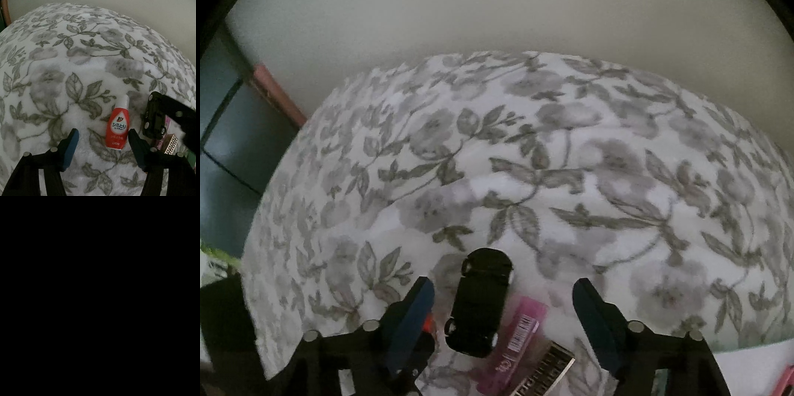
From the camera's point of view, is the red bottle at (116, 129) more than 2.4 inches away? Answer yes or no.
Yes.

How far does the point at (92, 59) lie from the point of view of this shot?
5.9 inches.

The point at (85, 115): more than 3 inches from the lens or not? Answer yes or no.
Yes.

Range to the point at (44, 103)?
5.0 inches.

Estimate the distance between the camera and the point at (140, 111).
5.6 inches.

